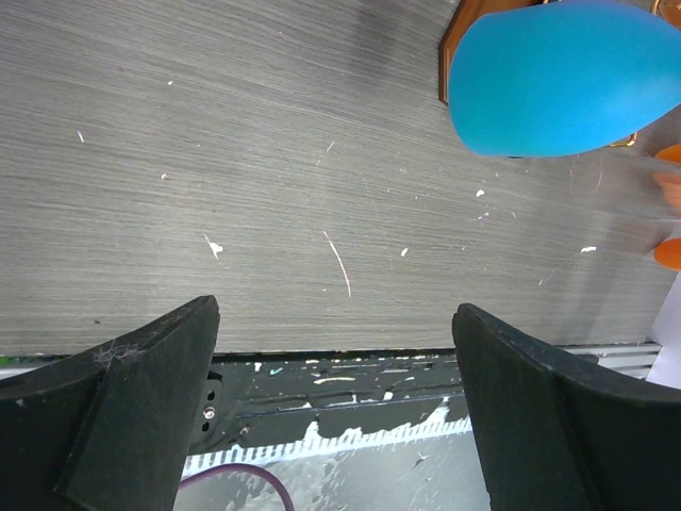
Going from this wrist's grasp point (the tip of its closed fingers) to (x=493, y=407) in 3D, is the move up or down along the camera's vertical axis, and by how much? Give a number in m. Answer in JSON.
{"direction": "down", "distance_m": 0.023}

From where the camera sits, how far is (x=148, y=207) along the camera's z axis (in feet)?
1.016

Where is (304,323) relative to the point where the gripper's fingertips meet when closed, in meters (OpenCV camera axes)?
(-0.033, 0.047, 0.258)

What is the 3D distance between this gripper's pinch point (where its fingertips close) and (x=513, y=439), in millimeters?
72

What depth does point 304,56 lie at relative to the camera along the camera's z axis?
1.048 ft

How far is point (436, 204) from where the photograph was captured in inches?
16.80

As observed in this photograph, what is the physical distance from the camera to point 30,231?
282 millimetres

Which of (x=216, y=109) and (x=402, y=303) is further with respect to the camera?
(x=402, y=303)

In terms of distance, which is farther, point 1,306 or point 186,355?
point 1,306

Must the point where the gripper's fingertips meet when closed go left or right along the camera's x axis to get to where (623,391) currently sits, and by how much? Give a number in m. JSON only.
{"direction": "right", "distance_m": 0.050}

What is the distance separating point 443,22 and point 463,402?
0.457m

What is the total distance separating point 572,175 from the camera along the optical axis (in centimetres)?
50.2

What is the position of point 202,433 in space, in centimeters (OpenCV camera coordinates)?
(-13.1, 16.7, 39.3)

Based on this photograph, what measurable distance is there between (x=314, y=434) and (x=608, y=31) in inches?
17.16

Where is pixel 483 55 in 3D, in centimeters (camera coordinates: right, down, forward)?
(7.8, -11.0, 22.5)

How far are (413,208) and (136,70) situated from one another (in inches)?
10.31

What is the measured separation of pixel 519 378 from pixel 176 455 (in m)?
0.092

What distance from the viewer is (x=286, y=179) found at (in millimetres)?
349

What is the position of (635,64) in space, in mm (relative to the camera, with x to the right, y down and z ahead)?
(128, -84, 179)

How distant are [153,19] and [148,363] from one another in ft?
0.863

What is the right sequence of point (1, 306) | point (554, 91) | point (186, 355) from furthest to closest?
point (1, 306), point (554, 91), point (186, 355)

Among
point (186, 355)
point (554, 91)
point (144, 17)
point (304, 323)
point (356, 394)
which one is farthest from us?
point (356, 394)

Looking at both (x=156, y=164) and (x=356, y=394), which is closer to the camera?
(x=156, y=164)

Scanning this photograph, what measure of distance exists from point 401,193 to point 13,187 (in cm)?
30.4

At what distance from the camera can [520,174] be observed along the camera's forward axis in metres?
0.462

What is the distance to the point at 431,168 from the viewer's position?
40.8 cm

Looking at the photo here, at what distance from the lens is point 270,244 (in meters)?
0.363
